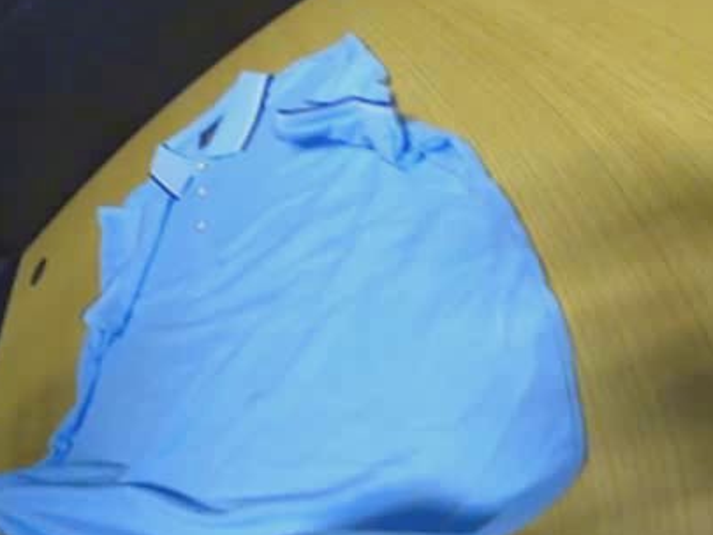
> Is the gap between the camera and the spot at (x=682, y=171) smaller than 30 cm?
Yep.
